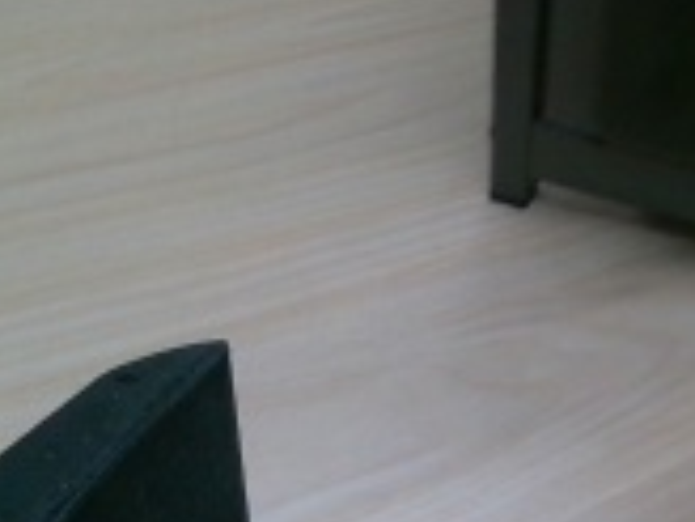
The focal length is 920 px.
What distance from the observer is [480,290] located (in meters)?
0.30

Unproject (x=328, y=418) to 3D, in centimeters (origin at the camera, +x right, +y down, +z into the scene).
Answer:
(-0.5, 4.5, 26.8)

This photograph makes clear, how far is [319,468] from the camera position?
0.26m

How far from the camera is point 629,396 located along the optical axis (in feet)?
0.86

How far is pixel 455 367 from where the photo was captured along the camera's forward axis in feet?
0.91

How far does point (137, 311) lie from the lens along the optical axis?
30.1 centimetres

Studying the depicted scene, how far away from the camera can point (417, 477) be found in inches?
9.90

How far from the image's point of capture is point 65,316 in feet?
0.99

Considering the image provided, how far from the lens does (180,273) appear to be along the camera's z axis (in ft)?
1.02

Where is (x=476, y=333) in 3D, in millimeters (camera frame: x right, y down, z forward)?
(40, 22, 286)

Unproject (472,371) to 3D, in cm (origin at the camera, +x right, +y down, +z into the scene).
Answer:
(3.8, 3.3, 27.5)

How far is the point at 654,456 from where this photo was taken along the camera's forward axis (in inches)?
9.72
